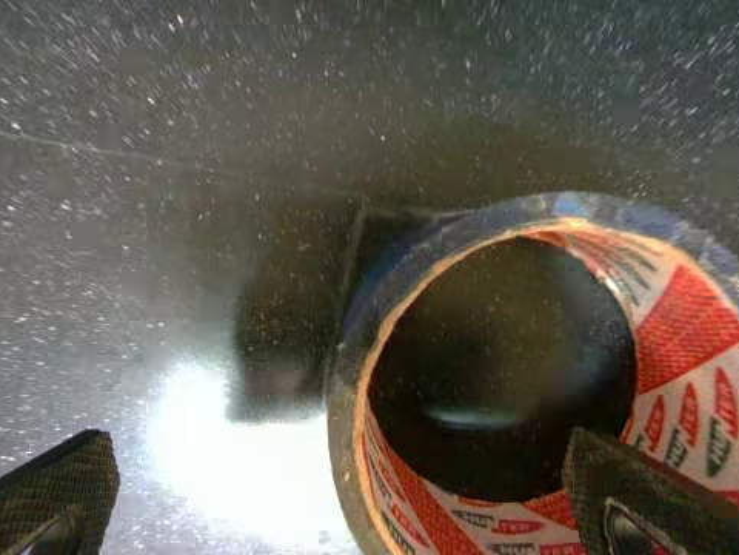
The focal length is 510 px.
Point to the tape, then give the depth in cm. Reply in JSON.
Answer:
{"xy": [713, 355], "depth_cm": 10.6}

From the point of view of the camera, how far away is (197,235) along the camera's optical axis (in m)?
0.14

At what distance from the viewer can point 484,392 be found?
0.14 meters

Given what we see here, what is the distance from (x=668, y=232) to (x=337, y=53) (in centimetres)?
9.6

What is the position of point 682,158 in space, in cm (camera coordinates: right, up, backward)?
(8.5, 3.3, -14.2)

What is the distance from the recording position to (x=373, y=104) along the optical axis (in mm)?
142

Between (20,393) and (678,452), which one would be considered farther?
(20,393)

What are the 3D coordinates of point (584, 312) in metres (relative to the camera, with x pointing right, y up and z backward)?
(0.060, -0.010, -0.144)

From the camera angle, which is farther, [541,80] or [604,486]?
[541,80]

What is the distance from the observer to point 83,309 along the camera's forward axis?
0.482ft

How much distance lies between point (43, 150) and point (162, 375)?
7.6 cm

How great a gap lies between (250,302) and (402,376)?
0.05 m

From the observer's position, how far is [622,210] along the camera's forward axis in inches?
3.70

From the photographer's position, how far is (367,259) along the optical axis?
14.5 centimetres

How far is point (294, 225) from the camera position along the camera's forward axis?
14.5cm

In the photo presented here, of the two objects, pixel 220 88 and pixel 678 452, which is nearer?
pixel 678 452

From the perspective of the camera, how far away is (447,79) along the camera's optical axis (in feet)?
0.47
